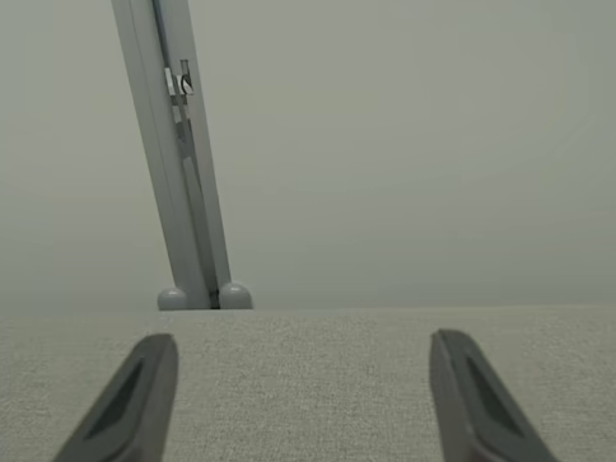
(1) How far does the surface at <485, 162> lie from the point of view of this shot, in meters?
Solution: 0.673 m
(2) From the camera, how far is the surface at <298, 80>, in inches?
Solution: 26.4 in
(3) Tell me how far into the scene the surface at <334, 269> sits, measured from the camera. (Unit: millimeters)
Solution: 754 mm
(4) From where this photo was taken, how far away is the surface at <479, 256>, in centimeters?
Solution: 71.9 cm
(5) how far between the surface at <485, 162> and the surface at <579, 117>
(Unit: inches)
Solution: 3.9 in
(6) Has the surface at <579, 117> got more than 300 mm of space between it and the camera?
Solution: yes
